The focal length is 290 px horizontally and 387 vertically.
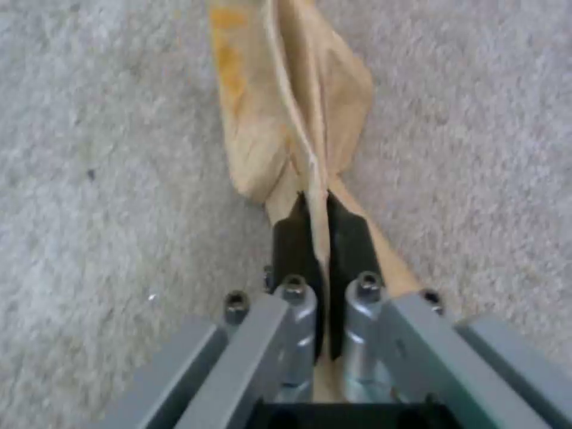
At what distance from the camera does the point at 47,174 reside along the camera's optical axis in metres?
0.141

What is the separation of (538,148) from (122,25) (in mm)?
216

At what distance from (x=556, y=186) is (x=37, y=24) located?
268 millimetres

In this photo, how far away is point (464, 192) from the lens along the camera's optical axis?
0.145 m

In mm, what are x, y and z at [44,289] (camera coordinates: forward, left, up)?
(137, 115, -26)

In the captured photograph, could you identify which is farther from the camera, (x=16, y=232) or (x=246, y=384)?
(x=16, y=232)

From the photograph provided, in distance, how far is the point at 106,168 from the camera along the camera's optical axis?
14.2cm

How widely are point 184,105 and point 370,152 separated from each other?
0.094 metres

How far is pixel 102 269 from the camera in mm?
138

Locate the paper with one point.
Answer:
(292, 119)

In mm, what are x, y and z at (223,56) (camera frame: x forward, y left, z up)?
(140, 31, 58)

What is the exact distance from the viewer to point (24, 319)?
135mm

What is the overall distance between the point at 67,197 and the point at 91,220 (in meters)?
0.015

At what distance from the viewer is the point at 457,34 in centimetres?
15.1

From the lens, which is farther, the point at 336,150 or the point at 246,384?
the point at 336,150

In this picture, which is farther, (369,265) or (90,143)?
(90,143)

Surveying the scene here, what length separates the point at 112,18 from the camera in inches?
5.82

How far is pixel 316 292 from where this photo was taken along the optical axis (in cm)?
9.5
